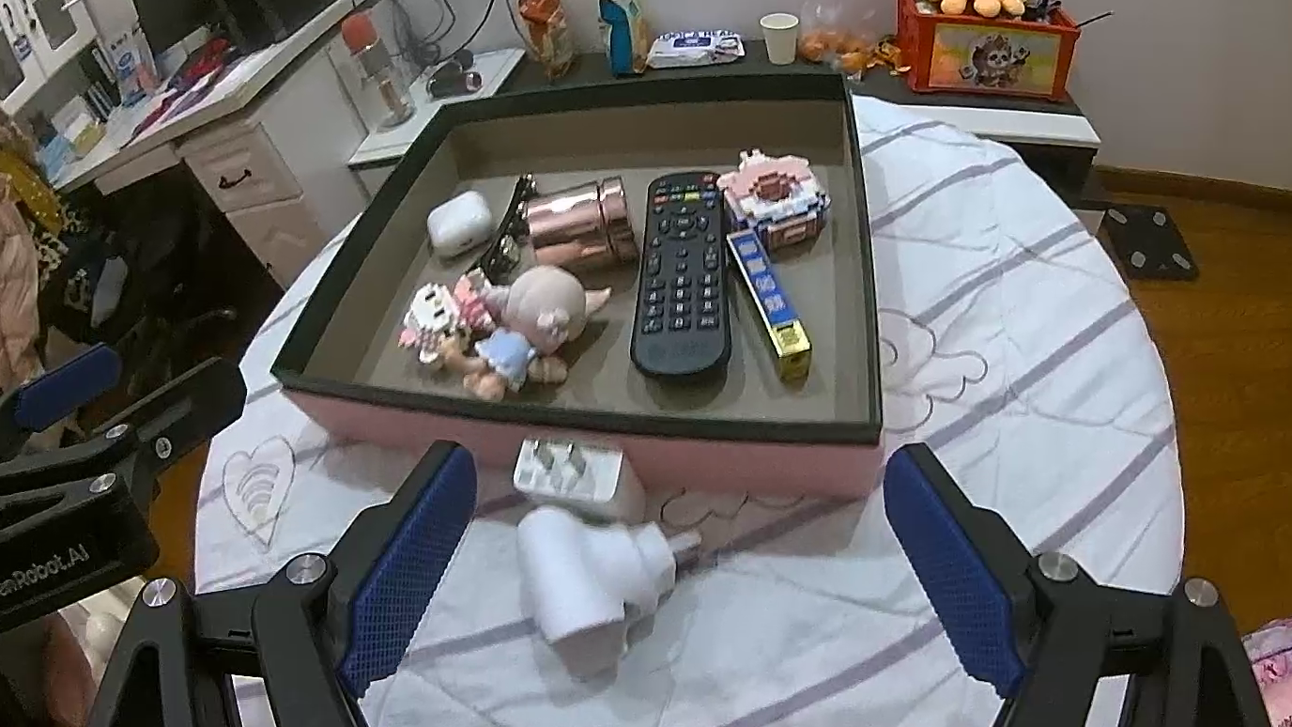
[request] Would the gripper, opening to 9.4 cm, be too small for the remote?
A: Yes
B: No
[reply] B
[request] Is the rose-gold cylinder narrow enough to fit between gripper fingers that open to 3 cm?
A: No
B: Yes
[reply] A
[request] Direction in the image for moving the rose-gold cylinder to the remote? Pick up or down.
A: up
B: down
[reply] B
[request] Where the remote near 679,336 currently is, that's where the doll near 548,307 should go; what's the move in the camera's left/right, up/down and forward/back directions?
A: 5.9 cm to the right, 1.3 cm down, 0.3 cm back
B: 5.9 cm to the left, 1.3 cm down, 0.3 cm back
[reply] A
